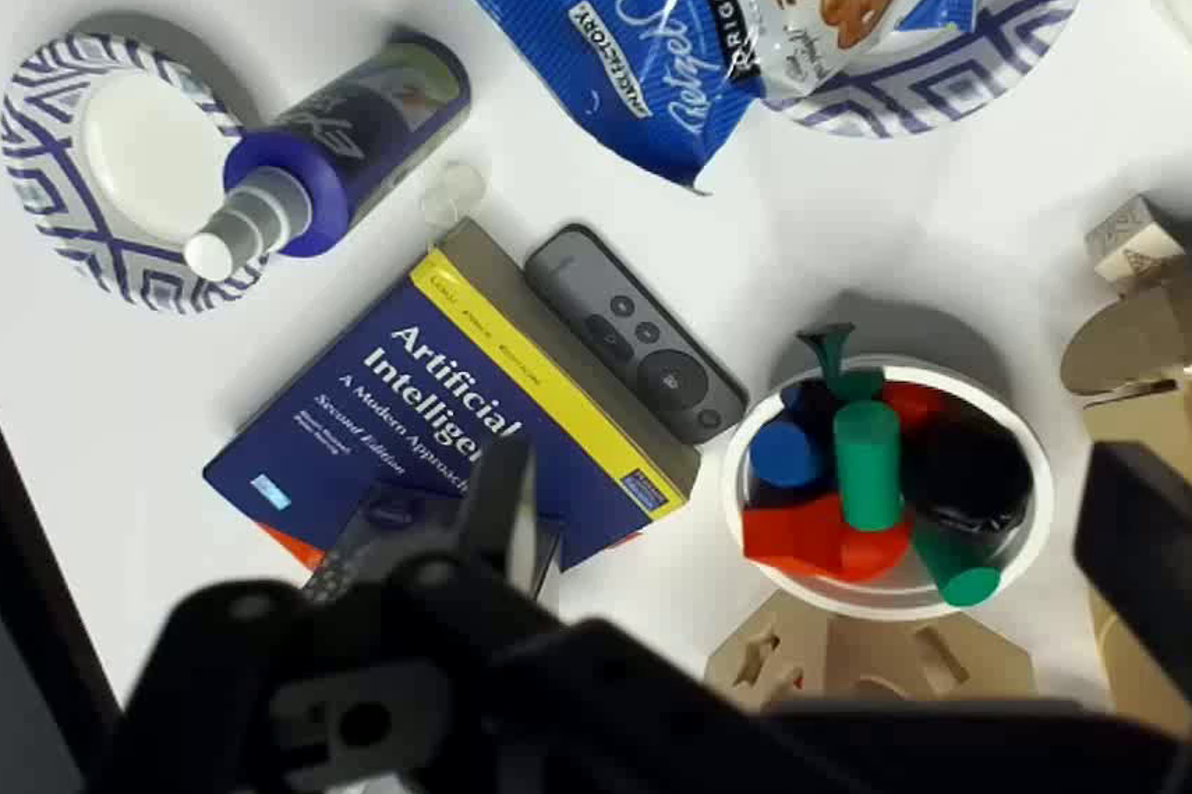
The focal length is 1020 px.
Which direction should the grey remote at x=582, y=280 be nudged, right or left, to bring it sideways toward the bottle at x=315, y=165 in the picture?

left

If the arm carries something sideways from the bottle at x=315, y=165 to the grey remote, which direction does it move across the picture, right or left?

right

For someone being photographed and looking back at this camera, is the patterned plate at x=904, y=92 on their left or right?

left

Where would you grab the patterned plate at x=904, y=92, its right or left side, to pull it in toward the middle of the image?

left

